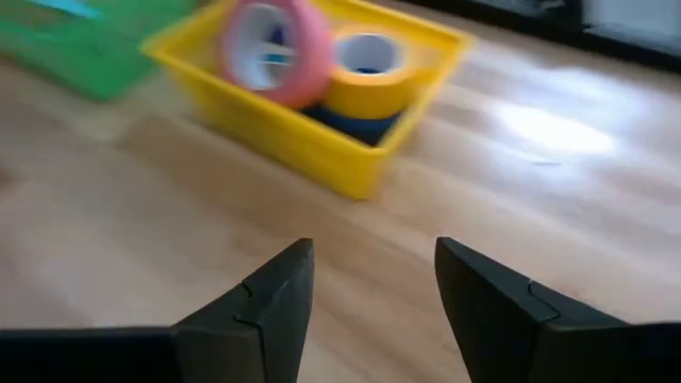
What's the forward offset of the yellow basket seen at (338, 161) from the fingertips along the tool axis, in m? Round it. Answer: 0.07
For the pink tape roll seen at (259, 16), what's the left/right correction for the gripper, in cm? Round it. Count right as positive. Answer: -6
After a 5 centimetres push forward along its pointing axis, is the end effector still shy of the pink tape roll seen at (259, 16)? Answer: yes
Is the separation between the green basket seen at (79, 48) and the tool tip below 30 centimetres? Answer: yes
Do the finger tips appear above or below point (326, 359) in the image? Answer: above
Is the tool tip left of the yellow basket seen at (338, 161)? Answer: no
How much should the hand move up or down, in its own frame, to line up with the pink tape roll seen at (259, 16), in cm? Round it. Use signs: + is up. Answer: 8
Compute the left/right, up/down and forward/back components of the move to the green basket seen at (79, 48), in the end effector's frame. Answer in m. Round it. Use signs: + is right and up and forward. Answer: (-0.18, 0.06, 0.13)
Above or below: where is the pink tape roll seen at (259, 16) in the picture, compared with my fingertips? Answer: above
